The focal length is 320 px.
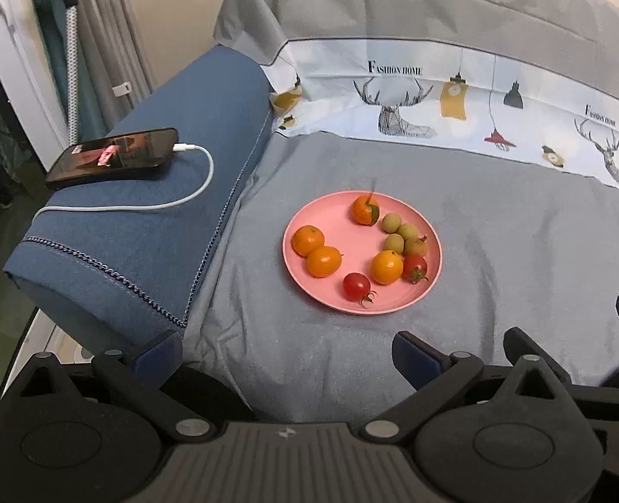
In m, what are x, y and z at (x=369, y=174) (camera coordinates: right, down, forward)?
(0.099, -0.126, 0.519)

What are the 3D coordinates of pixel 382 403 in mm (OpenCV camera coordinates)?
(75, 151, 291)

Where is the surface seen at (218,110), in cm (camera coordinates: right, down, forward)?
(-13.1, -20.7, 42.8)

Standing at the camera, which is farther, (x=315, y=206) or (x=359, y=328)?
(x=315, y=206)

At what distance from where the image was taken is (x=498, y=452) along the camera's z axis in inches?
1.84

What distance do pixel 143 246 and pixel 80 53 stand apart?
689mm

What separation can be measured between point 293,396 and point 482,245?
32.1cm

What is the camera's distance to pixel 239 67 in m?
0.54

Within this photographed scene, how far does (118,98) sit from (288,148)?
51.7 centimetres

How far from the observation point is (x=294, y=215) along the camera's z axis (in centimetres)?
44.9

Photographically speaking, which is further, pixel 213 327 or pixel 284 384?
pixel 213 327

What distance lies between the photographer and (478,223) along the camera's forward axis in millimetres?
439

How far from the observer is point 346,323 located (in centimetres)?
34.5

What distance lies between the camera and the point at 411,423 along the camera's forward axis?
0.202 feet

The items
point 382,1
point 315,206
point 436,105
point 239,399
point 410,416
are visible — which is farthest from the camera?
point 436,105

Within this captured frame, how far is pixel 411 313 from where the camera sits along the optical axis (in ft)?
1.16

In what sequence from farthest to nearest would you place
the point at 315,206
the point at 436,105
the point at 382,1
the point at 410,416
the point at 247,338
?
the point at 436,105, the point at 382,1, the point at 315,206, the point at 247,338, the point at 410,416

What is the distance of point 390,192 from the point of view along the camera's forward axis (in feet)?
1.61

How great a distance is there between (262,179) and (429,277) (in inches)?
11.82

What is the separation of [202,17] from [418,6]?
2.028 ft

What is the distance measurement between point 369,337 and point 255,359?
12.2cm

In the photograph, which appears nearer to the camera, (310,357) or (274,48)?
(310,357)

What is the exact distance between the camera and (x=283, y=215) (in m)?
0.45
